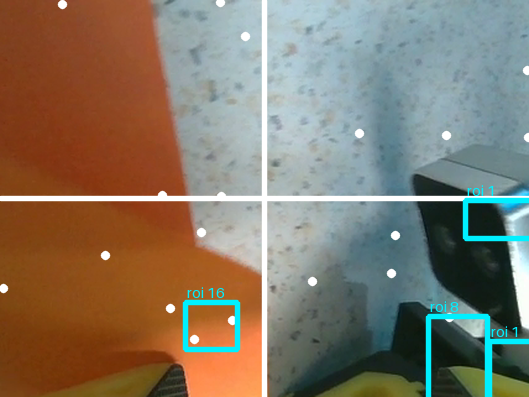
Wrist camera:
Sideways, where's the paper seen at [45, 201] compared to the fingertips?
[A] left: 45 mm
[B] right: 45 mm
[A]
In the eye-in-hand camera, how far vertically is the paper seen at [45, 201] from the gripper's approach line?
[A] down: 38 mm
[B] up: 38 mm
[B]
